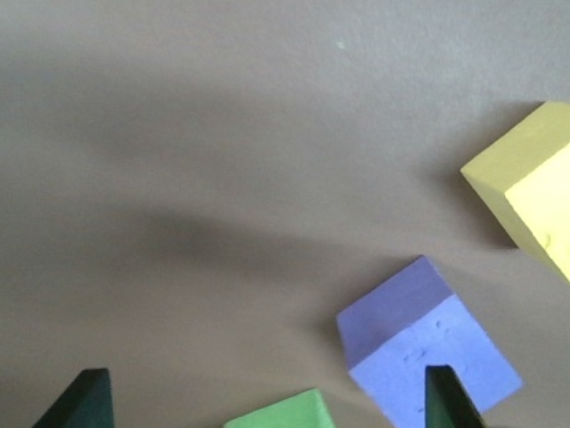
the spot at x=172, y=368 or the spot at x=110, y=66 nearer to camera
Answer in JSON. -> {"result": "spot at x=110, y=66"}
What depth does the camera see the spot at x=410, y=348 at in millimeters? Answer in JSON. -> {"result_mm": 246}
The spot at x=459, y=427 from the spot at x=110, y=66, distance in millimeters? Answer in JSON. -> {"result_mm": 235}
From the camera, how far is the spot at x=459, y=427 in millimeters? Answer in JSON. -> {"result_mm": 119}
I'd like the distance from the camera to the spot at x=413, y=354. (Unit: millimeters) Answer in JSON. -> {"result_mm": 247}
